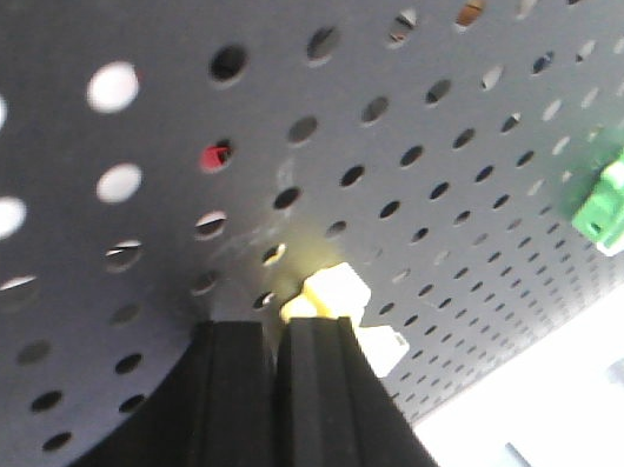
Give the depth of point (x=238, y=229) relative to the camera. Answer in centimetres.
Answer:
Point (x=238, y=229) sits about 11.4 cm away.
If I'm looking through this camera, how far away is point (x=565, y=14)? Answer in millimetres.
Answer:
Roughly 127 mm.
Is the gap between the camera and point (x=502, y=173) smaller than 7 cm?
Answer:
no
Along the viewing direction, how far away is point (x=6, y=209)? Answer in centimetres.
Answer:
Roughly 8.0 cm.
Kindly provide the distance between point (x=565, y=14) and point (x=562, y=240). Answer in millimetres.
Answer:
Close to 130 mm.
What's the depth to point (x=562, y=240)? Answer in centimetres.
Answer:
It's roughly 23.9 cm from the lens.
